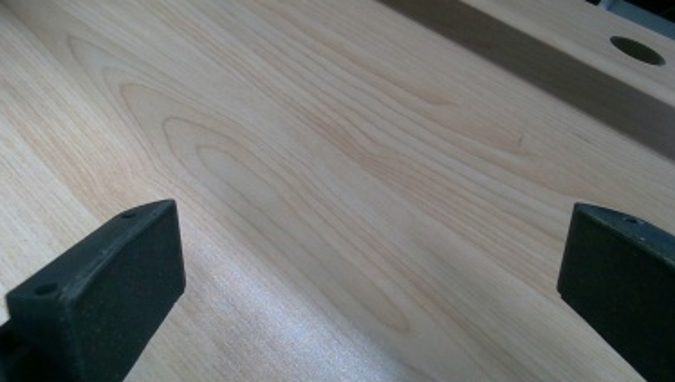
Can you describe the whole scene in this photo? The camera looks down at a bare, pale wooden surface with light reflecting off its lower part. A dark gripper finger reaches in from each side, and a raised wooden ledge with a hole in it is at the upper right.
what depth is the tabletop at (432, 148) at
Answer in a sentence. I'd estimate 27.1 cm.
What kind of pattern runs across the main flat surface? Wood grain with curved lines
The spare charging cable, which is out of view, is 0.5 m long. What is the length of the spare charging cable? 0.5 m
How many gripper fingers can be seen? There are two gripper fingers in view.
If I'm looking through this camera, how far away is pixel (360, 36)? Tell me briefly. About 35.8 cm.
